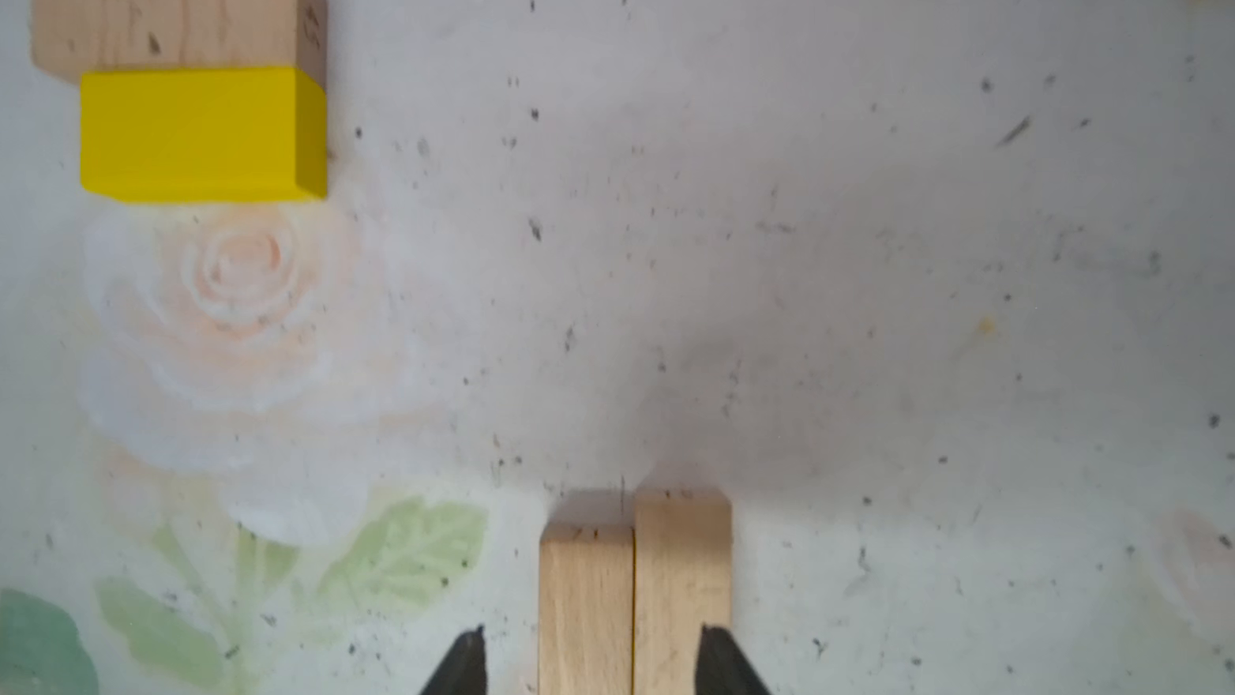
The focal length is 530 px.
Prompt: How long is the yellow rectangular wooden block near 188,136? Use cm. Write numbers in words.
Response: six centimetres

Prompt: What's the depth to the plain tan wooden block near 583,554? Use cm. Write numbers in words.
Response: fourteen centimetres

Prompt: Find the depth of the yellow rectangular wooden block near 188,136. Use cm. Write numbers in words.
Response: fourteen centimetres

